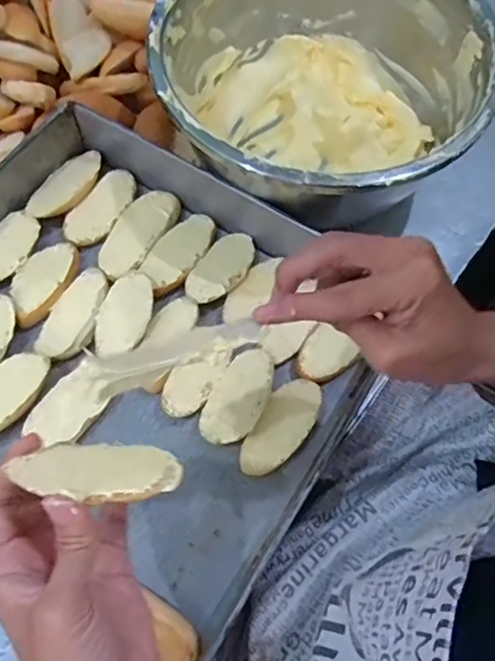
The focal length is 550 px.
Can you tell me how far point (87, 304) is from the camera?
0.481 m

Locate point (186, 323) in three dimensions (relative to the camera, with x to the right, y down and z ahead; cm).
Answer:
(-5.3, -0.5, 48.1)

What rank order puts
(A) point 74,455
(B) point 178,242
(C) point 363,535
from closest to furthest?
(A) point 74,455 < (C) point 363,535 < (B) point 178,242

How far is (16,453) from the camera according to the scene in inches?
10.62

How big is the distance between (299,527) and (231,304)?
200mm

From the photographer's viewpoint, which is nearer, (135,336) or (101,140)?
(135,336)

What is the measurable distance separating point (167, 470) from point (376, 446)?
25.7cm

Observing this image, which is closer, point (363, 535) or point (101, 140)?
point (363, 535)

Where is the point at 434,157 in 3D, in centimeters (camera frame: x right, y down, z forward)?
(13.9, -12.7, 41.8)

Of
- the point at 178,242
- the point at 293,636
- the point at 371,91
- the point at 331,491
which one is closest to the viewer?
the point at 293,636

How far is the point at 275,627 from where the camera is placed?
373 millimetres

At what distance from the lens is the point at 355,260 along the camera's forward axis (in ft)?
0.979

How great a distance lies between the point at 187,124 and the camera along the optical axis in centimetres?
43.1

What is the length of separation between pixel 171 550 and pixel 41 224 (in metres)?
0.314

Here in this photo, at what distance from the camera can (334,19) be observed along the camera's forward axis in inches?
23.03

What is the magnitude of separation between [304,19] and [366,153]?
0.531 ft

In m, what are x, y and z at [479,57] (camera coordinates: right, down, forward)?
(0.198, -0.231, 0.487)

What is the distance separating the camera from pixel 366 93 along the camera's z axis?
1.914 feet

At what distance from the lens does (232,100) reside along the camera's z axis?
23.02 inches

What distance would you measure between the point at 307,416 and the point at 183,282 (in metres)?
0.162

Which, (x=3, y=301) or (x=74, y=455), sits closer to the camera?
(x=74, y=455)

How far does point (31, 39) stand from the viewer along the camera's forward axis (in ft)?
1.849

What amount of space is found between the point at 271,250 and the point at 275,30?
0.256 metres
